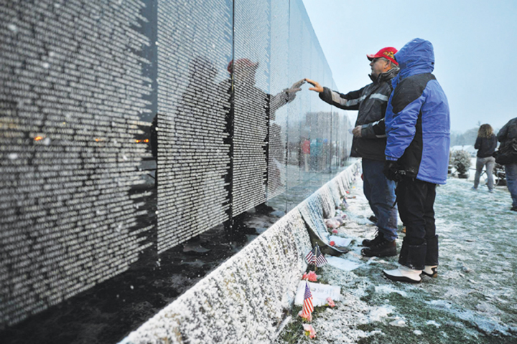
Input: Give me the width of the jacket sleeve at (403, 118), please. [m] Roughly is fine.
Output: 0.21 m
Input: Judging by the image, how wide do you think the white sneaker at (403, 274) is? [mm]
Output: 105 mm
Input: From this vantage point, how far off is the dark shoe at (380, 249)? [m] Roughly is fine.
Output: 2.70 m
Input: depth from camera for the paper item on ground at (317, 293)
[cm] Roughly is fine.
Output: 202 cm
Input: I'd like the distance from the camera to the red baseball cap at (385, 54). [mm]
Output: 2754 mm
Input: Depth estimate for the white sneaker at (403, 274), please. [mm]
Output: 2259 mm
